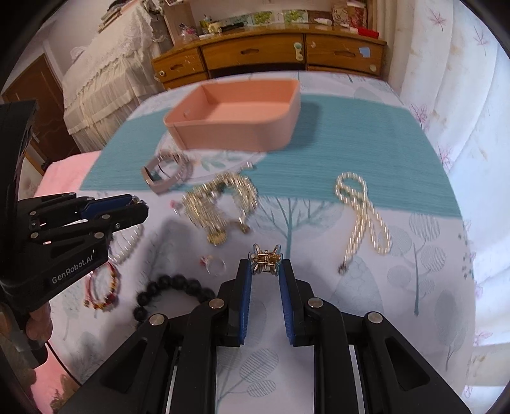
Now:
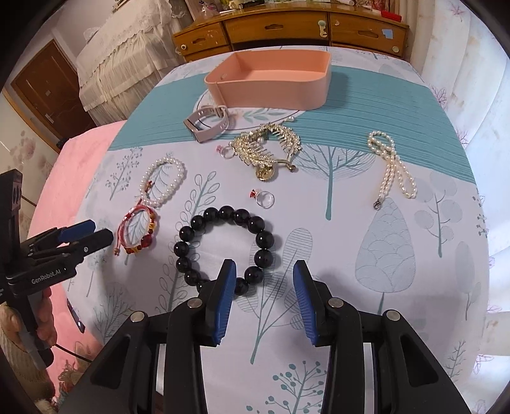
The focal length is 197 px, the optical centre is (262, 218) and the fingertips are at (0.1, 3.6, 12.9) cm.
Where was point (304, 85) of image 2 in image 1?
[264, 126]
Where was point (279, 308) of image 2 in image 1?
[234, 377]
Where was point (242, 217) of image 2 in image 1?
[193, 288]
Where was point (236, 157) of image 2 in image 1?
[187, 216]
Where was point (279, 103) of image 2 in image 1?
[239, 146]
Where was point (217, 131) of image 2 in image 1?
[173, 181]
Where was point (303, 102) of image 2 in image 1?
[265, 144]
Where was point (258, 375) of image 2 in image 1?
out of view
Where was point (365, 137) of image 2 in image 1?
[332, 182]
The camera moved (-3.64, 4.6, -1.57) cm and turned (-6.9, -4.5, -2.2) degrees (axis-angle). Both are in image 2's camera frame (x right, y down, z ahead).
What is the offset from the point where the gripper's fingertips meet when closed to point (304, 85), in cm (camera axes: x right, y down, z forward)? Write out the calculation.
In image 1: (264, 126)
Lens distortion: too large to triangulate
Depth ≈ 22.9 cm
Right of the camera ≈ 6.0 cm
Down from the camera ≈ -18.8 cm
From the fingertips = (right, down, depth) - fingertips = (6.0, -18.8, 22.9) - (0.1, 3.6, 12.9) = (5.9, -22.4, 10.0) cm
Between the fingers? no
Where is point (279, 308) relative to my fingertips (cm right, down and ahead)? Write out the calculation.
In image 1: (234, 377)
Lens distortion: too large to triangulate
Depth ≈ 17.8 cm
Right of the camera ≈ 1.7 cm
Down from the camera ≈ 8.8 cm
From the fingertips = (right, down, depth) - fingertips = (1.7, 8.8, 17.8) - (0.1, 3.6, 12.9) = (1.6, 5.2, 4.9) cm
Between the fingers? no
